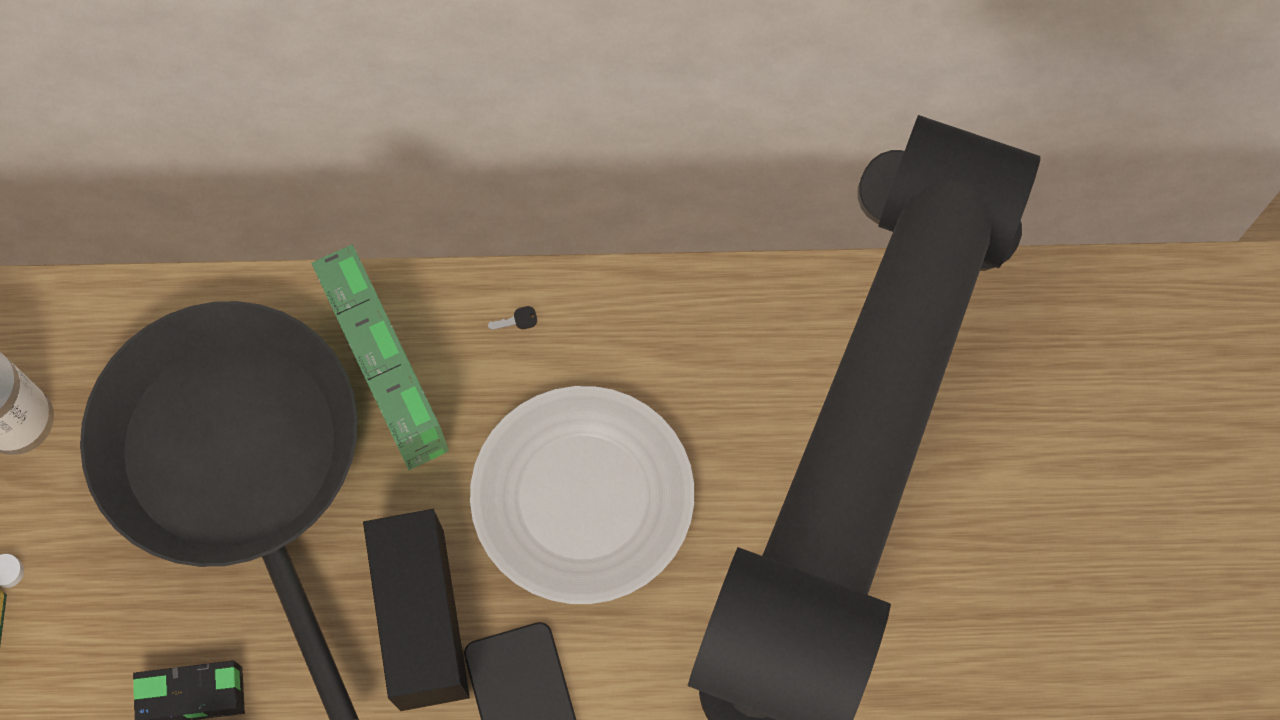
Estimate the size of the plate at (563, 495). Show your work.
Actual size ≈ 19.5 cm
Edges: (470, 495), (693, 495)
Size in pixels = 693 − 470 = 223 px
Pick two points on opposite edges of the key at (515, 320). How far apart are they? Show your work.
Actual size ≈ 4.5 cm
Edges: (488, 327), (536, 315)
Size in pixels = √((536 − 488)² + (327 − 315)²) = 49 px
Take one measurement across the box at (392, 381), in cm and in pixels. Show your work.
Actual size ≈ 19.9 cm
Edges: (332, 253), (429, 459)
Size in pixels = √((429 − 332)² + (459 − 253)²) = 228 px
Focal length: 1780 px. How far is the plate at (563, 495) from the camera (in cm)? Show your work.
Depth = focal length × actual size ÷ size in pixels = 1780 × 19.5 ÷ 223 = 155.7 cm
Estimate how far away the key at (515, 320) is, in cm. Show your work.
Depth = focal length × actual size ÷ size in pixels = 1780 × 4.5 ÷ 49 = 163.5 cm
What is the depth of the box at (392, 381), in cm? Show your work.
Depth = focal length × actual size ÷ size in pixels = 1780 × 19.9 ÷ 228 = 155.4 cm
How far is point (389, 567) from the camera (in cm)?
147.0
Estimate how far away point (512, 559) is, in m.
1.543
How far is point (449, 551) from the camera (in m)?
1.560
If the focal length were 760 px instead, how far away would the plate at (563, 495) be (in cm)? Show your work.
Depth = focal length × actual size ÷ size in pixels = 760 × 19.5 ÷ 223 = 66.5 cm
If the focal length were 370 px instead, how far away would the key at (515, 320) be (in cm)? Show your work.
Depth = focal length × actual size ÷ size in pixels = 370 × 4.5 ÷ 49 = 34.0 cm
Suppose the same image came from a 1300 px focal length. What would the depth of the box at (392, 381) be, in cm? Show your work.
Depth = focal length × actual size ÷ size in pixels = 1300 × 19.9 ÷ 228 = 113.5 cm
